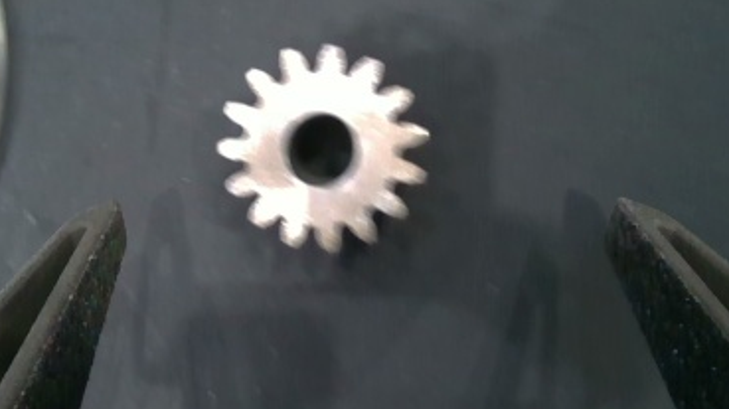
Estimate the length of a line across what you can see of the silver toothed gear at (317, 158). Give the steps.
Real size ≈ 3.8 cm
Edge pixels: (279, 220), (377, 62)
Size in the image = √((377 - 279)² + (220 - 62)²) = 186 px
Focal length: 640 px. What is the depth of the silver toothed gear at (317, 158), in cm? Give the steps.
Depth = focal length · real size / size in the image = 640 · 3.8 / 186 = 13.1 cm
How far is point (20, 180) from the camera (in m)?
0.17
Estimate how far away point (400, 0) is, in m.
0.15
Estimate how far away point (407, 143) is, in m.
0.13
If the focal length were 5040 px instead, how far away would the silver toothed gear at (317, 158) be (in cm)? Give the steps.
Depth = focal length · real size / size in the image = 5040 · 3.8 / 186 = 103.0 cm
